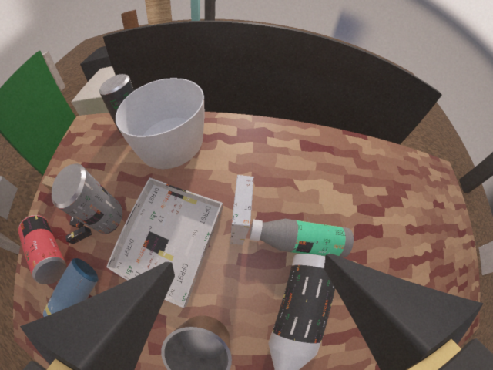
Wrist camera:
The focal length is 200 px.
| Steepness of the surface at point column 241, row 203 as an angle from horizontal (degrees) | 0 |
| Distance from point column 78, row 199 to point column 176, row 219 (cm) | 15.4 |
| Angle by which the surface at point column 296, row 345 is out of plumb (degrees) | 72 |
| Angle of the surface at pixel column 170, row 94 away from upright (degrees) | 4 |
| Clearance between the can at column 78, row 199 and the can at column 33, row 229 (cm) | 8.2 |
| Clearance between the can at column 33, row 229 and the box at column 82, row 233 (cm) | 2.2 |
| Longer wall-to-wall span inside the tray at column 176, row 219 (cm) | 15.9 |
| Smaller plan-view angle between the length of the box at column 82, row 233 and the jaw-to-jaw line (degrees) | 27 |
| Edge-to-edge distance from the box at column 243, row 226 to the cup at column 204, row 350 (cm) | 11.4 |
